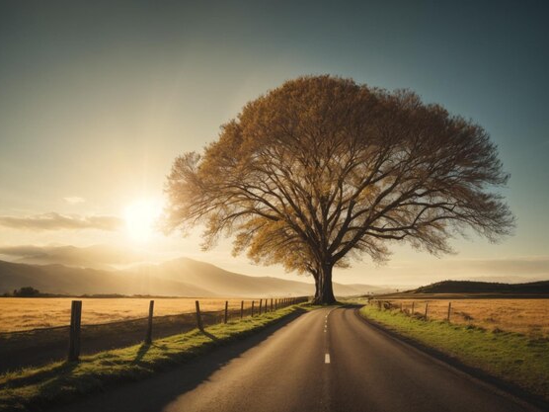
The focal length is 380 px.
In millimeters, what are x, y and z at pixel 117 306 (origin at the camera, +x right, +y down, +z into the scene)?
(-15795, 10149, 38442)

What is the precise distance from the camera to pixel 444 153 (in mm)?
35065

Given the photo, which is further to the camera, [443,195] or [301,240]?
[301,240]

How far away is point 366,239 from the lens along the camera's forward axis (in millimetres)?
45864

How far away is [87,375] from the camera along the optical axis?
7.86 meters

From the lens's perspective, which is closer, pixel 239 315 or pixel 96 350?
pixel 96 350

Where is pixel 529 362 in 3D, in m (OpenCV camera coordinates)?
(7.18, 4.39, 10.94)

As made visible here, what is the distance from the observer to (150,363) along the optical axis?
9742 millimetres

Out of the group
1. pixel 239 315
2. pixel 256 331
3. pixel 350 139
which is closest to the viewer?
pixel 256 331

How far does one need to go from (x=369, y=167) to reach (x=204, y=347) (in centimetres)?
3048

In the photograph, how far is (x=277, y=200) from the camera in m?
43.0

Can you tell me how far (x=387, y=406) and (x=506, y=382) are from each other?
13.0ft

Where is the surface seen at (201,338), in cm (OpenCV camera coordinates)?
(-278, 506, 1463)

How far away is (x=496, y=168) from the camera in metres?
34.7

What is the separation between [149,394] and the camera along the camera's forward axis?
7.27 meters

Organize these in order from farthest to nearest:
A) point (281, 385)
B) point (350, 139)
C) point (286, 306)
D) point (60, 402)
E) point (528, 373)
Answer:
point (286, 306) → point (350, 139) → point (528, 373) → point (281, 385) → point (60, 402)

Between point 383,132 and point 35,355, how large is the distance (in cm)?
3076

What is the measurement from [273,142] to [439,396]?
1183 inches

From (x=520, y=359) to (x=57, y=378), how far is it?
39.8ft

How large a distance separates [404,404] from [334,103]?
100 ft

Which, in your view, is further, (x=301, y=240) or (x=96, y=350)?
(x=301, y=240)

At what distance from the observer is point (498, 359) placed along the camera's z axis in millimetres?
11530

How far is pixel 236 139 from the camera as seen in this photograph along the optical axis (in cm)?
3672
